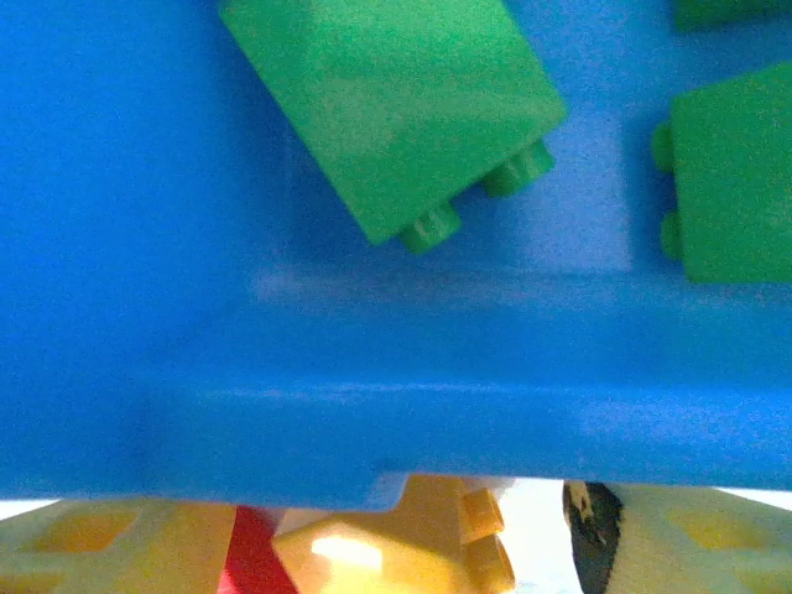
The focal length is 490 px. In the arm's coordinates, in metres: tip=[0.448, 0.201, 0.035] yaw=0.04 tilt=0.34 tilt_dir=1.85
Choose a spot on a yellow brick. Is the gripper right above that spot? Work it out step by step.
Yellow brick: pixel (390, 545)
Going straight down, the gripper lands at: (398, 482)
Offset right in the image ~ 0.000 m
Offset up in the image ~ -0.004 m
Image right, in the arm's axes = (cos(yaw), sin(yaw)) = (cos(0.04), sin(0.04)) = (0.999, 0.040)
Image up, in the arm's axes = (-sin(yaw), cos(yaw)) = (-0.040, 0.999)
Move = offset right * image right + offset up * image up = 0.000 * (0.999, 0.040) + (-0.004) * (-0.040, 0.999) = (0.000, -0.004) m
New position = tip + move = (0.448, 0.201) + (0.000, -0.004) = (0.448, 0.197) m
Distance to move = sqrt(0.000**2 + (-0.004)**2) = 0.004 m
Lined up (within 0.02 m)? 0.004 < 0.02, so yes
